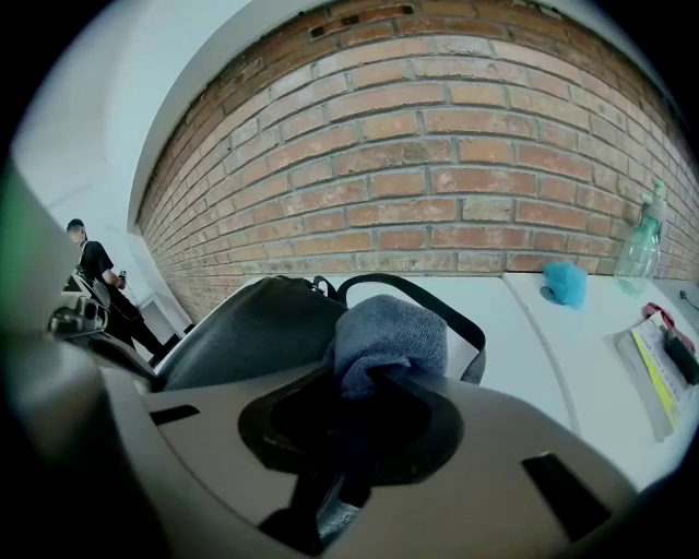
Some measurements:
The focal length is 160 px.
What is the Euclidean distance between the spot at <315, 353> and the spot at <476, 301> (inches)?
12.5
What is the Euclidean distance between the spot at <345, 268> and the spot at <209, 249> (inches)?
26.6
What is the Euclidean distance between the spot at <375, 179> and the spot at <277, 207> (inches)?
10.7
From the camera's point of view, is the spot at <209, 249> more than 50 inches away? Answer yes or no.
No
